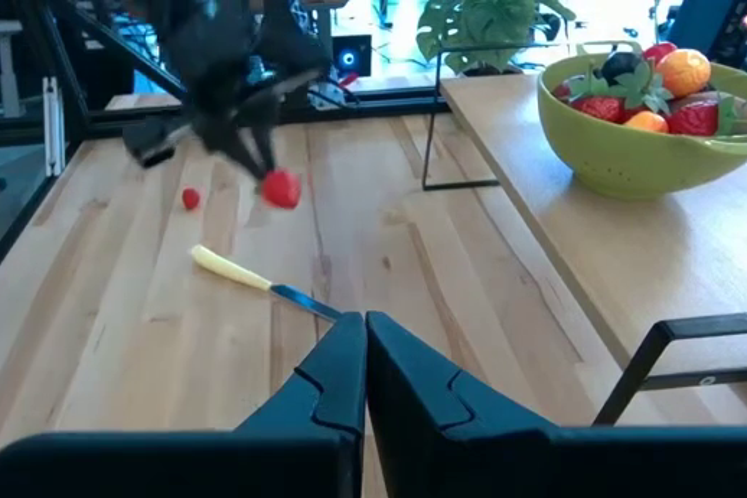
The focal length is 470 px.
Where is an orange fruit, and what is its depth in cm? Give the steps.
Pixel: (684, 67)
Edges: (663, 82), (707, 60)
Size in pixels = √((707 - 663)² + (82 - 60)²) = 49 px
Real size ≈ 3.2 cm
Depth = focal length · real size / size in pixels = 470 · 3.2 / 49 = 30.7 cm
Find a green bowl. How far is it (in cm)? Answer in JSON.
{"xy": [633, 163], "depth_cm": 28.7}
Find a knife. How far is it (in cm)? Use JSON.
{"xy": [212, 261], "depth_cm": 51.3}
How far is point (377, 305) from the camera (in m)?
0.469
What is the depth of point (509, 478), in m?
0.044
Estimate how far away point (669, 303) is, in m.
0.268
